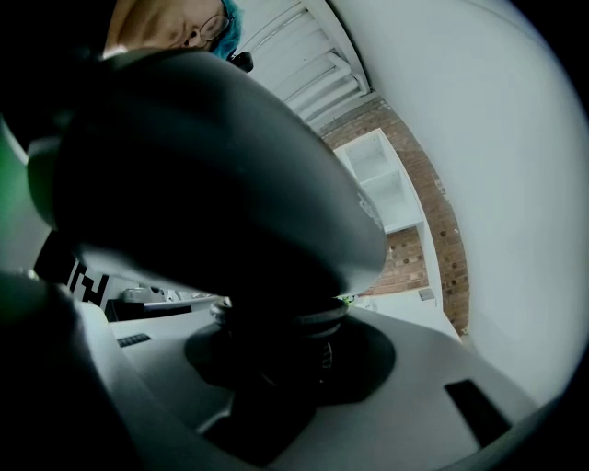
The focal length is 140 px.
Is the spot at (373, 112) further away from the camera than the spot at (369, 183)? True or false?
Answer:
true
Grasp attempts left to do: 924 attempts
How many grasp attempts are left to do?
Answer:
924 attempts
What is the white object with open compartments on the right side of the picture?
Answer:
It looks like a white shelf unit with open cubbies.
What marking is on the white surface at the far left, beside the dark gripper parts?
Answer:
It has a blocky black-and-white pattern, like part of a printed marker.
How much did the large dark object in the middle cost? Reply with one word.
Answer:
Unknown
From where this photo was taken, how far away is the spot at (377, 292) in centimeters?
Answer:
93.3 cm
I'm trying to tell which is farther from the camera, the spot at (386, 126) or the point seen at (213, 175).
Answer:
the spot at (386, 126)
